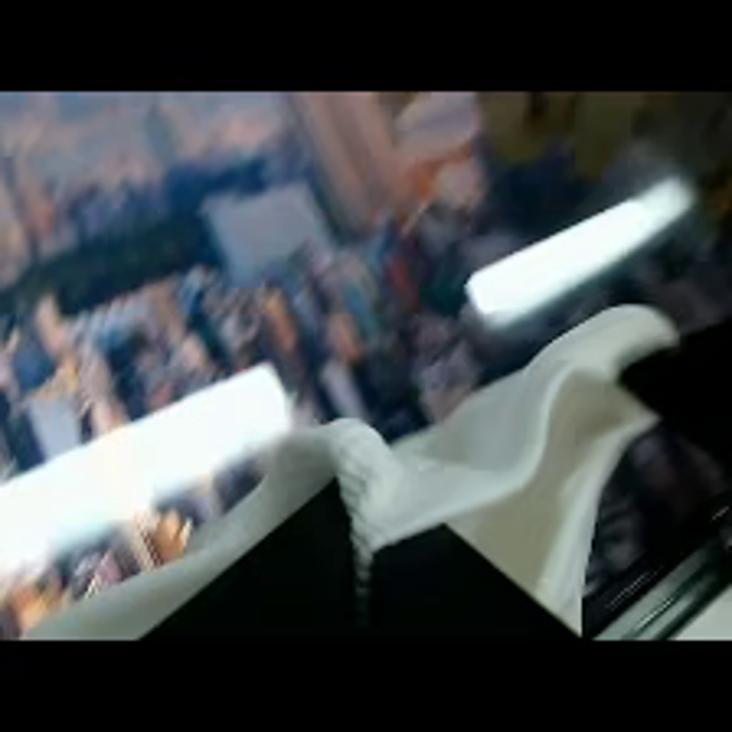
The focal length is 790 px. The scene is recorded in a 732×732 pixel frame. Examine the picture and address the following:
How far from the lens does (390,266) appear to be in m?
0.761

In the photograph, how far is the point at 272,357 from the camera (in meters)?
0.687

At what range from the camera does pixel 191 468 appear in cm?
62.5

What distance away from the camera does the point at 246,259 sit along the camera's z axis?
28.16 inches

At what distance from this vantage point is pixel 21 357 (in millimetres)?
620

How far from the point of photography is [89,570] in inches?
22.50

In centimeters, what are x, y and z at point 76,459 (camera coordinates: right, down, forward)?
(-20.3, 6.2, 60.1)

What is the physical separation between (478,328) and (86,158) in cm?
40.3

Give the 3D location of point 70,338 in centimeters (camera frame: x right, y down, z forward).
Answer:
(-22.0, -3.3, 63.7)

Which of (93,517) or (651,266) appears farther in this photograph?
(651,266)

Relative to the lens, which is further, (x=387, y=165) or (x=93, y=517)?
(x=387, y=165)

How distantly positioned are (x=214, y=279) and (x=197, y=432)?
0.147 meters

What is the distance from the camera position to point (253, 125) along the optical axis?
0.808 meters

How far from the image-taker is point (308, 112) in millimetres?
838

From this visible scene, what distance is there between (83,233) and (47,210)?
3.8 cm

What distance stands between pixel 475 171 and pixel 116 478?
51.4 centimetres

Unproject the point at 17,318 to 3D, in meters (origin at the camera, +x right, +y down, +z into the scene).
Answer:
(-0.263, -0.049, 0.639)

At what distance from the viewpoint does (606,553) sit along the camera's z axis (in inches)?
28.67

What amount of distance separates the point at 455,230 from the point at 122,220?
0.332 metres

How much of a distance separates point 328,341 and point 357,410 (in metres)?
0.069

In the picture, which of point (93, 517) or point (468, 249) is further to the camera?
point (468, 249)
